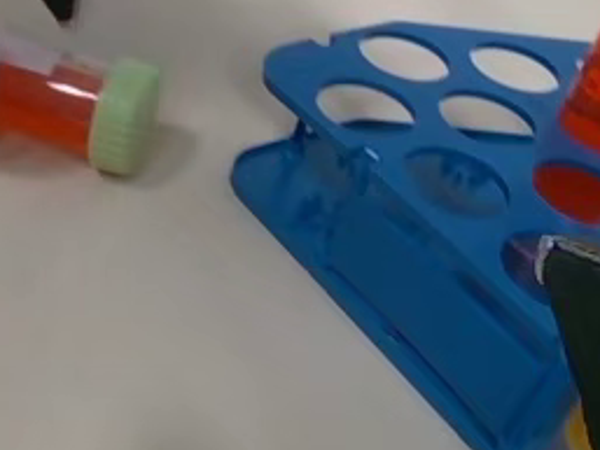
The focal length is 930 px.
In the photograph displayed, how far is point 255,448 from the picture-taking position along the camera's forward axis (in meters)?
0.217

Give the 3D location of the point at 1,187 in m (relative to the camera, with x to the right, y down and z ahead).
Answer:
(-0.086, -0.011, 0.258)

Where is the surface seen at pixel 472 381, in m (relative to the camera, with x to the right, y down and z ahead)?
(0.042, 0.039, 0.238)

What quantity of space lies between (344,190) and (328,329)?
0.039 metres

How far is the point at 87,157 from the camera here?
10.65 inches

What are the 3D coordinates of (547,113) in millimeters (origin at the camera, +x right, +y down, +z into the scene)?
(71, -33, 287)

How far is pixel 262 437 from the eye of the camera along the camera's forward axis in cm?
22.0

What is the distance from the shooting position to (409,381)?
0.249 metres

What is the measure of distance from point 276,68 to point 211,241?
53mm

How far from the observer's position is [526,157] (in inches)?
10.44

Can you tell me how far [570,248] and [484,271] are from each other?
124 mm

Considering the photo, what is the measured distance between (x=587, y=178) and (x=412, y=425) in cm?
8.8

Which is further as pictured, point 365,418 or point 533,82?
point 533,82

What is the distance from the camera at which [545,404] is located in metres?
0.226

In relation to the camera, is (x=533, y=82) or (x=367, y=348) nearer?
(x=367, y=348)

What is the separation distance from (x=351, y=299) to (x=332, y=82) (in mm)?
63

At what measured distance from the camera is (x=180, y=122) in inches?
12.02

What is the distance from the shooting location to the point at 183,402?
0.221 meters

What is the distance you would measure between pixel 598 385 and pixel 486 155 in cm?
17.0

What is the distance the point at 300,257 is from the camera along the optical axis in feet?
0.891
